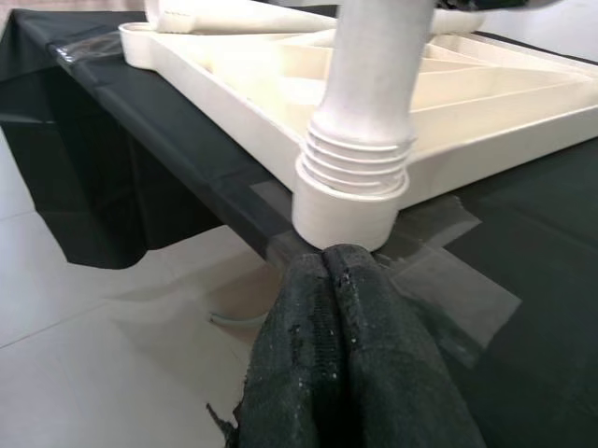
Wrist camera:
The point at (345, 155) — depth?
15.9 centimeters

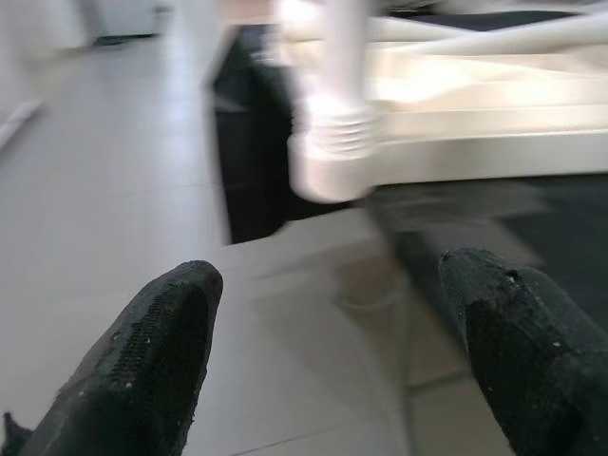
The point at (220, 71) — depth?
78.9 centimeters

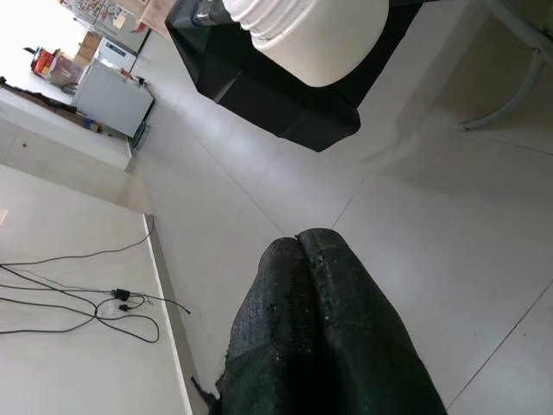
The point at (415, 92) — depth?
100.4 centimeters

